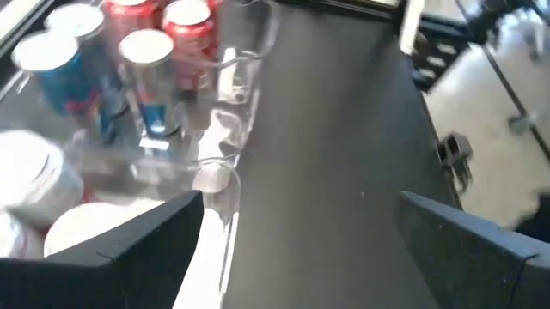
> To hide the red soda can located at <187, 22>, which half of the photo should you cover, the left or right?
Left
> Loading items starting from the right side of the image, is the red soda can located at <187, 22> loaded before or after the blue can located at <46, 56>?
Before
> Should a planner that only sees the left half of the picture be able to grasp the blue can located at <46, 56>?
Yes
